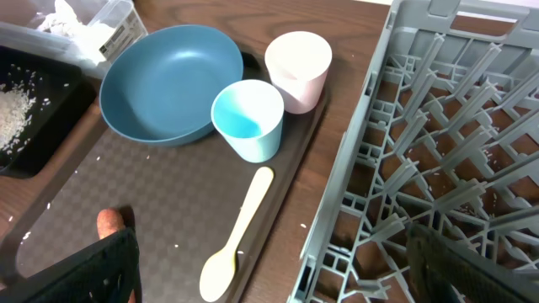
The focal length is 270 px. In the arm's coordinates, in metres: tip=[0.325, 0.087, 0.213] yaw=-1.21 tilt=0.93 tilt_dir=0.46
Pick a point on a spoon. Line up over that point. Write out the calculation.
Spoon: pixel (220, 266)
Going straight down, the gripper lands at: (293, 281)
Gap right in the image: about -0.078 m
Gap up in the image: about 0.014 m
Image right, in the arm's axes = (cos(yaw), sin(yaw)) = (cos(-1.21), sin(-1.21)) = (0.353, -0.936)
Image up, in the arm's axes = (-sin(yaw), cos(yaw)) = (0.936, 0.353)
Move = gap right * image right + gap up * image up = -0.078 * (0.353, -0.936) + 0.014 * (0.936, 0.353) = (-0.014, 0.078) m
New position = tip + move = (0.325, 0.087) + (-0.014, 0.078) = (0.311, 0.165) m
Distance to move = sqrt((-0.014)^2 + 0.078^2) = 0.079 m
Already lined up (within 0.02 m)? 0.079 >= 0.02, so no
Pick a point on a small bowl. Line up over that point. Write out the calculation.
Small bowl: pixel (169, 75)
Going straight down, the gripper lands at: (293, 281)
Gap right in the image: about -0.182 m
Gap up in the image: about 0.291 m
Image right, in the arm's axes = (cos(yaw), sin(yaw)) = (cos(-1.21), sin(-1.21)) = (0.353, -0.936)
Image up, in the arm's axes = (-sin(yaw), cos(yaw)) = (0.936, 0.353)
Move = gap right * image right + gap up * image up = -0.182 * (0.353, -0.936) + 0.291 * (0.936, 0.353) = (0.208, 0.273) m
New position = tip + move = (0.325, 0.087) + (0.208, 0.273) = (0.533, 0.360) m
Distance to move = sqrt(0.208^2 + 0.273^2) = 0.343 m
Already lined up (within 0.02 m)? 0.343 >= 0.02, so no
